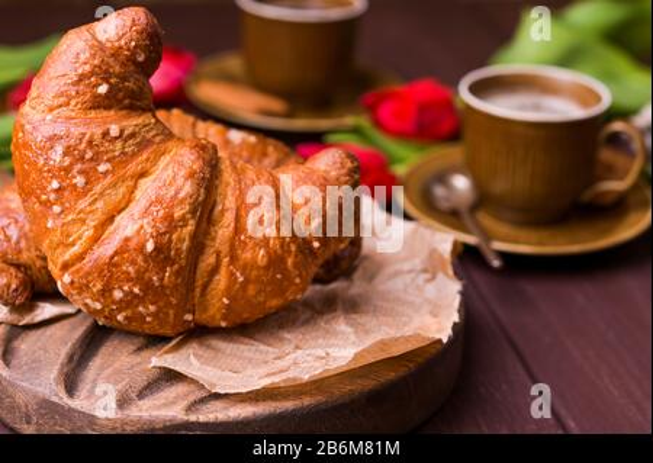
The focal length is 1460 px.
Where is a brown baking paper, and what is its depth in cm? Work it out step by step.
Position in the image: (334, 320)
Opposite edges: (154, 366), (453, 276)
Size in the image = √((453 - 154)² + (366 - 276)²) = 312 px
True size ≈ 13.5 cm
Distance = focal length · true size / size in the image = 1460 · 13.5 / 312 = 63.2 cm
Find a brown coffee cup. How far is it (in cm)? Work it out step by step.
Position in the image: (540, 141)
Opposite edges: (459, 92), (624, 192)
Size in the image = √((624 - 459)² + (192 - 92)²) = 193 px
True size ≈ 10.3 cm
Distance = focal length · true size / size in the image = 1460 · 10.3 / 193 = 77.9 cm
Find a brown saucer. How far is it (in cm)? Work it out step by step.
Position in the image: (295, 115)
Opposite edges: (186, 90), (398, 82)
Size in the image = √((398 - 186)² + (90 - 82)²) = 212 px
True size ≈ 13.4 cm
Distance = focal length · true size / size in the image = 1460 · 13.4 / 212 = 92.3 cm
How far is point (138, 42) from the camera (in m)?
0.598
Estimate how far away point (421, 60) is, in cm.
104.2
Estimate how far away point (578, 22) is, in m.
0.922
